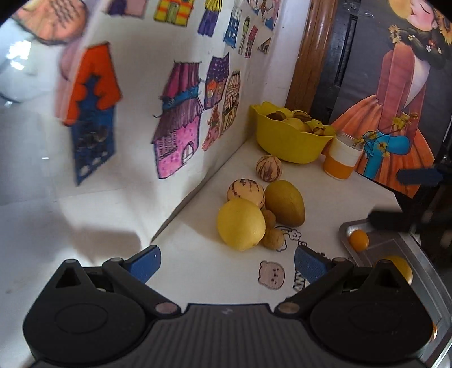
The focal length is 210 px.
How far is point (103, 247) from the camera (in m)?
0.14
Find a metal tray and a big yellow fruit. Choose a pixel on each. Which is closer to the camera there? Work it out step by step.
Metal tray: at (388, 242), depth ≈ 30.1 cm
Big yellow fruit: at (240, 222), depth ≈ 22.2 cm
Compare the depths: 22.2 < 30.1
Closer to the camera: big yellow fruit
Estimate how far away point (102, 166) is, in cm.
11.8
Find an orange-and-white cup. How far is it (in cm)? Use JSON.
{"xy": [344, 153], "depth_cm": 42.7}
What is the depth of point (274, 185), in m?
0.29
